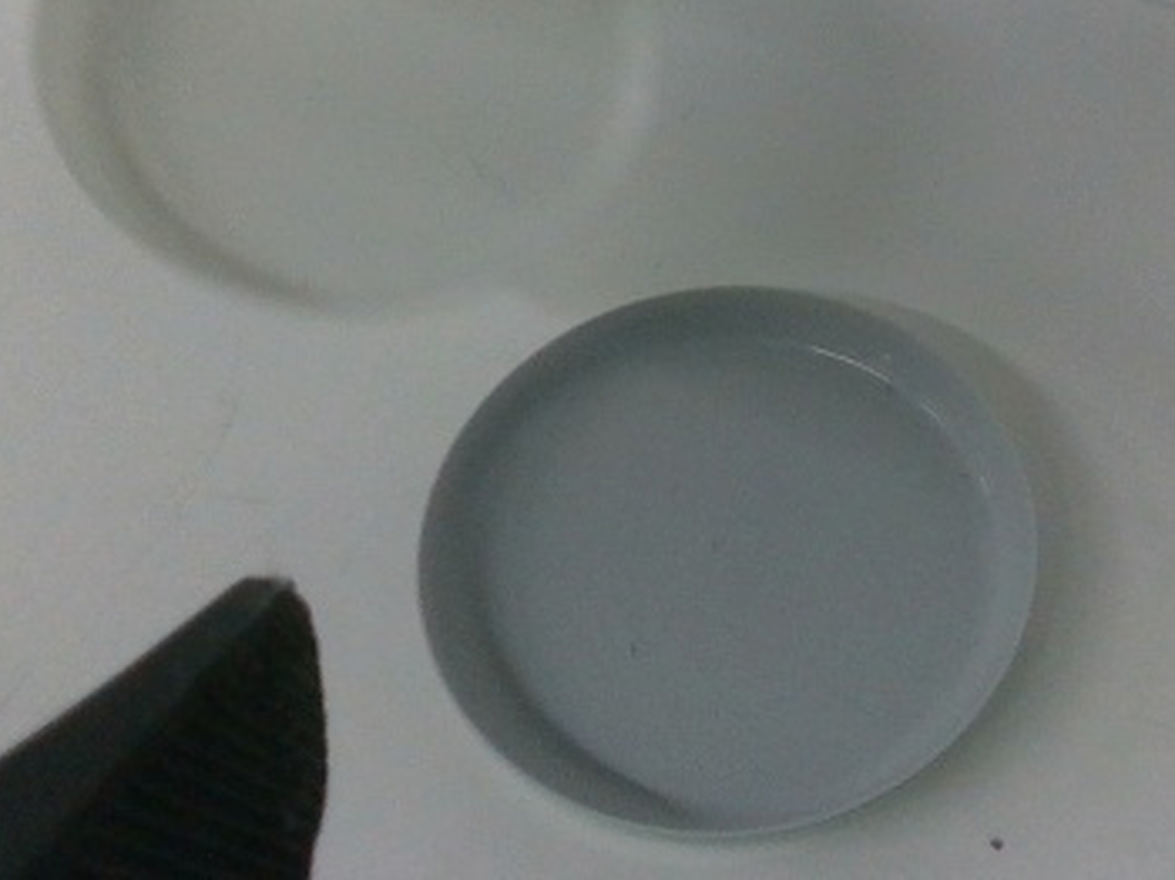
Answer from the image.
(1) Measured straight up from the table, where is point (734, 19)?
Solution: 0.000 meters
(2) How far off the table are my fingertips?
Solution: 0.306 meters
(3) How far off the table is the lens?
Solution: 0.418 meters
